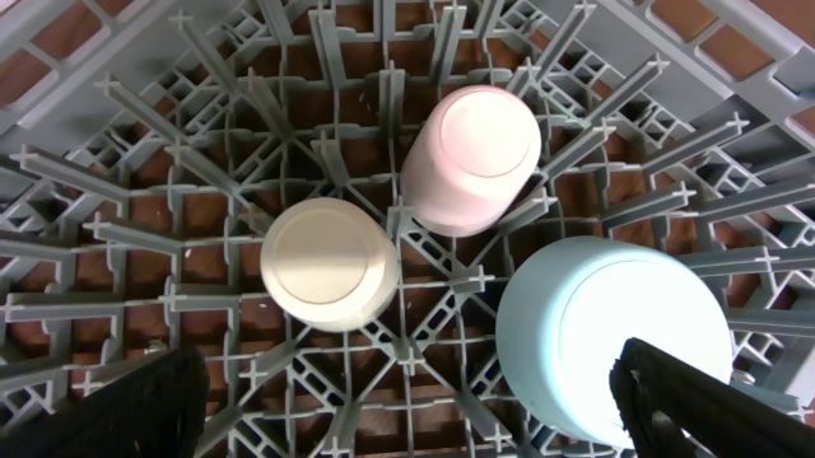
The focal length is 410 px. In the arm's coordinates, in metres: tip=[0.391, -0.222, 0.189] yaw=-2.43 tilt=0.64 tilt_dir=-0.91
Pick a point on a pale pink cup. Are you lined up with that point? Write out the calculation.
Pale pink cup: at (474, 157)
Where the gripper would land if it went straight down: (394, 338)
Offset right in the image ≈ 0.037 m
Offset up in the image ≈ 0.090 m
Image right, in the arm's axes = (cos(yaw), sin(yaw)) = (cos(-2.43), sin(-2.43)) = (-0.757, -0.653)
Image up, in the arm's axes = (-sin(yaw), cos(yaw)) = (0.653, -0.757)
Move = offset right * image right + offset up * image up = 0.037 * (-0.757, -0.653) + 0.090 * (0.653, -0.757) = (0.031, -0.092) m
Goal = tip + move = (0.391, -0.222) + (0.031, -0.092) = (0.422, -0.314) m
Length of the move = sqrt(0.031^2 + (-0.092)^2) = 0.097 m
Lined up (within 0.02 m)? 0.097 >= 0.02, so no
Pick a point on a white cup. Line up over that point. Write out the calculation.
White cup: at (329, 262)
Where the gripper would land if it went straight down: (394, 338)
Offset right in the image ≈ -0.031 m
Offset up in the image ≈ 0.037 m
Image right, in the arm's axes = (cos(yaw), sin(yaw)) = (cos(-2.43), sin(-2.43)) = (-0.757, -0.653)
Image up, in the arm's axes = (-sin(yaw), cos(yaw)) = (0.653, -0.757)
Move = offset right * image right + offset up * image up = -0.031 * (-0.757, -0.653) + 0.037 * (0.653, -0.757) = (0.048, -0.008) m
Goal = tip + move = (0.391, -0.222) + (0.048, -0.008) = (0.439, -0.230) m
Length of the move = sqrt(0.048^2 + (-0.008)^2) = 0.049 m
Lined up before the move (within 0.02 m)? 0.049 >= 0.02, so no
